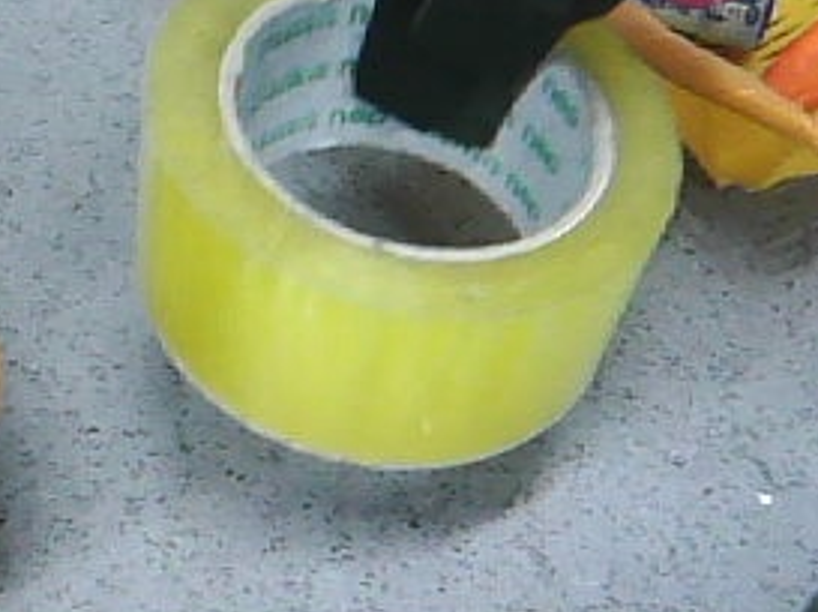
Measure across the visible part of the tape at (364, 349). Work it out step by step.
True size ≈ 10.5 cm
Edges: (146, 112), (620, 308)
Size in pixels = √((620 − 146)² + (308 − 112)²) = 513 px
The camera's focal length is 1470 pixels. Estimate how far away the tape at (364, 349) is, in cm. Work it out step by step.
Distance from the camera = focal length × true size ÷ size in pixels = 1470 × 10.5 ÷ 513 = 30.1 cm
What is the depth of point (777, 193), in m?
0.437
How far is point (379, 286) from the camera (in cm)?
28.4
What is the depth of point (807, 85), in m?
0.419
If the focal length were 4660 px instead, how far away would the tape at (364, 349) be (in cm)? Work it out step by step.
Distance from the camera = focal length × true size ÷ size in pixels = 4660 × 10.5 ÷ 513 = 95.4 cm
